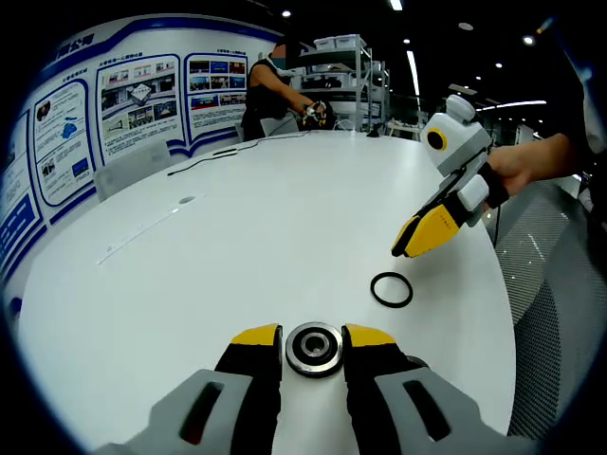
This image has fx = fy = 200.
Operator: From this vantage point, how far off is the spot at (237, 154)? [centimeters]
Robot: 79.0 cm
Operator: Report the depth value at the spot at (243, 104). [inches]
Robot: 86.3 in
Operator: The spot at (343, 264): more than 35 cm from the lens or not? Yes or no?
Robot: no
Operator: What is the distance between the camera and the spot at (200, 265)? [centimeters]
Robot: 21.8 cm
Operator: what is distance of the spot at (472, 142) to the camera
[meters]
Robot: 0.138 m
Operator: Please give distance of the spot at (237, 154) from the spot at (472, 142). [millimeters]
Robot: 848 mm
